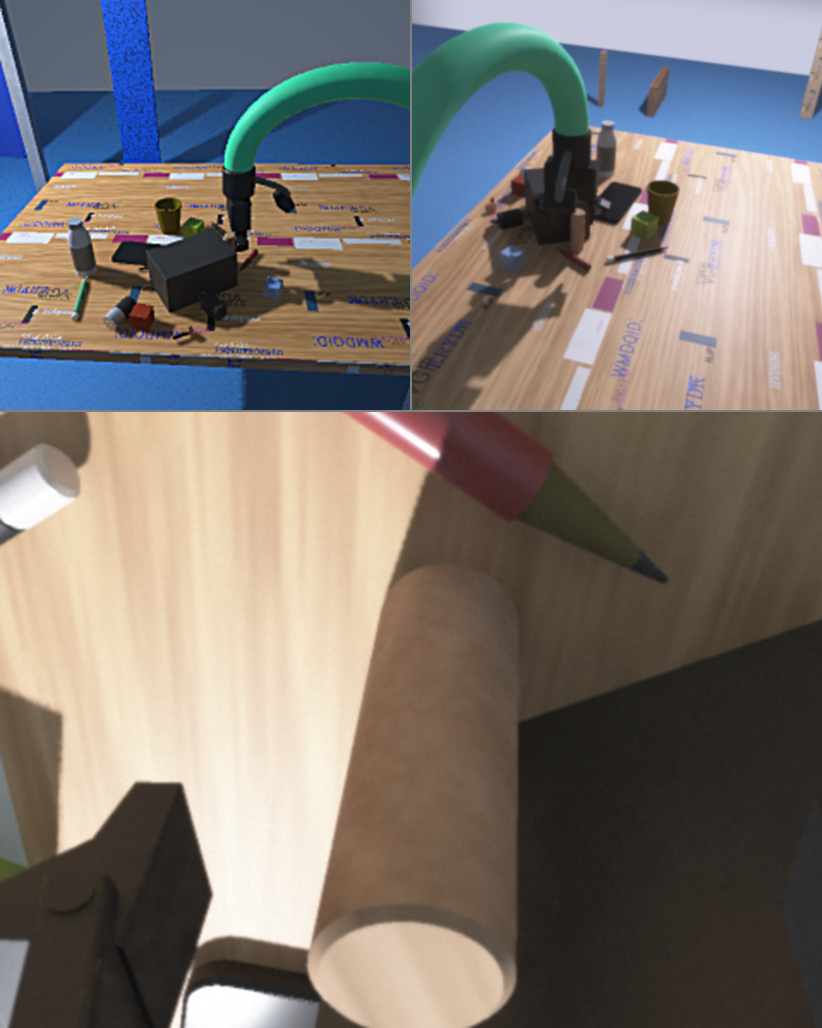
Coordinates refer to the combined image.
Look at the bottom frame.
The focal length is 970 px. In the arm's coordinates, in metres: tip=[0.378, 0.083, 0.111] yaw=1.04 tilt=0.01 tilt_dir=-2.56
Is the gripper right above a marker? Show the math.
Marker: pixel (461, 444)
Going straight down, the gripper lands at: (505, 552)
Error right in the image ~ -0.006 m
Error up in the image ~ 0.024 m
Image right, in the arm's axes = (cos(yaw), sin(yaw)) = (cos(1.04), sin(1.04)) = (0.506, 0.862)
Image up, in the arm's axes = (-sin(yaw), cos(yaw)) = (-0.862, 0.506)
Move = error right * image right + error up * image up = -0.006 * (0.506, 0.862) + 0.024 * (-0.862, 0.506) = (-0.024, 0.007) m
Target = tip + move = (0.378, 0.083) + (-0.024, 0.007) = (0.354, 0.090) m
Distance to move = sqrt((-0.024)**2 + 0.007**2) = 0.025 m
Lined up (within 0.02 m)? 0.025 >= 0.02, so no
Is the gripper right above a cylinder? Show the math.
Cylinder: pixel (427, 815)
Going straight down, the gripper lands at: (505, 552)
Error right in the image ~ -0.008 m
Error up in the image ~ -0.001 m
Image right, in the arm's axes = (cos(yaw), sin(yaw)) = (cos(1.04), sin(1.04)) = (0.506, 0.862)
Image up, in the arm's axes = (-sin(yaw), cos(yaw)) = (-0.862, 0.506)
Move = error right * image right + error up * image up = -0.008 * (0.506, 0.862) + (-0.001) * (-0.862, 0.506) = (-0.003, -0.007) m
Target = tip + move = (0.378, 0.083) + (-0.003, -0.007) = (0.375, 0.076) m
Distance to move = sqrt((-0.003)**2 + (-0.007)**2) = 0.008 m
Lined up (within 0.02 m)? 0.008 < 0.02, so yes
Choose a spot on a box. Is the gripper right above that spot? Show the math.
Box: pixel (657, 947)
Going straight down, the gripper lands at: (505, 552)
Error right in the image ~ 0.023 m
Error up in the image ~ -0.027 m
Image right, in the arm's axes = (cos(yaw), sin(yaw)) = (cos(1.04), sin(1.04)) = (0.506, 0.862)
Image up, in the arm's axes = (-sin(yaw), cos(yaw)) = (-0.862, 0.506)
Move = error right * image right + error up * image up = 0.023 * (0.506, 0.862) + (-0.027) * (-0.862, 0.506) = (0.035, 0.006) m
Target = tip + move = (0.378, 0.083) + (0.035, 0.006) = (0.413, 0.089) m
Distance to move = sqrt(0.035**2 + 0.006**2) = 0.036 m
Lined up (within 0.02 m)? 0.036 >= 0.02, so no
